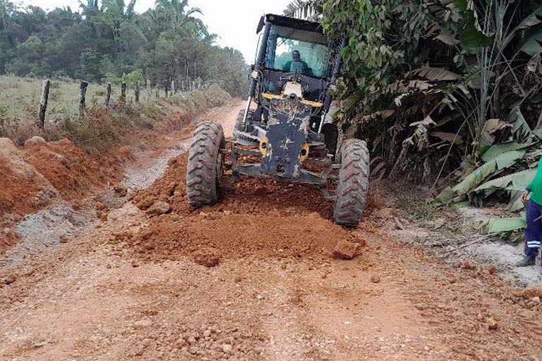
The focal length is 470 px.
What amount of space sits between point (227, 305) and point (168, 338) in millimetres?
696

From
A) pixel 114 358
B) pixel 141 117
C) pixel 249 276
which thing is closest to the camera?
pixel 114 358

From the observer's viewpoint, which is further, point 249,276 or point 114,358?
point 249,276

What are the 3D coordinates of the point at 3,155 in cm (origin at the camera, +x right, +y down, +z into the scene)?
(-390, -36, 701)

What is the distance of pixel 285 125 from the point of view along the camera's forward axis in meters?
6.39

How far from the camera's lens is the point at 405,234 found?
257 inches

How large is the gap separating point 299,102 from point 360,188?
148cm

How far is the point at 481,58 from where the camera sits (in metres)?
7.19

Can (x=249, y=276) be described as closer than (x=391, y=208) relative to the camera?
Yes

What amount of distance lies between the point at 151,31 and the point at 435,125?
36488mm

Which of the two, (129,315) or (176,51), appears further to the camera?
(176,51)

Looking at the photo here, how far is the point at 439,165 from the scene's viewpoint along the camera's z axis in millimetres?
8485

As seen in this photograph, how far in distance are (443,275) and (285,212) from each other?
2.39 meters

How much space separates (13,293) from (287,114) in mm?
3853

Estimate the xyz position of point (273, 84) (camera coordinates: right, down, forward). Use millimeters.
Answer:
(47, -1627, 7895)

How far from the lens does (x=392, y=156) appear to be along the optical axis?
9074 mm

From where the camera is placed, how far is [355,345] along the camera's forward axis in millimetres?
3580

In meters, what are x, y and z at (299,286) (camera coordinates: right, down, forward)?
(0.28, 1.05, 4.64)

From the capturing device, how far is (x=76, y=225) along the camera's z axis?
662 cm

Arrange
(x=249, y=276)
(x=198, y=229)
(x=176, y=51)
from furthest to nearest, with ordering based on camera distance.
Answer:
(x=176, y=51), (x=198, y=229), (x=249, y=276)

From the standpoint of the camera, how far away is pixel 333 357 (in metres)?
3.41

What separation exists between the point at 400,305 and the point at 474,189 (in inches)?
119

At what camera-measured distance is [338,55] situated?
7.69m
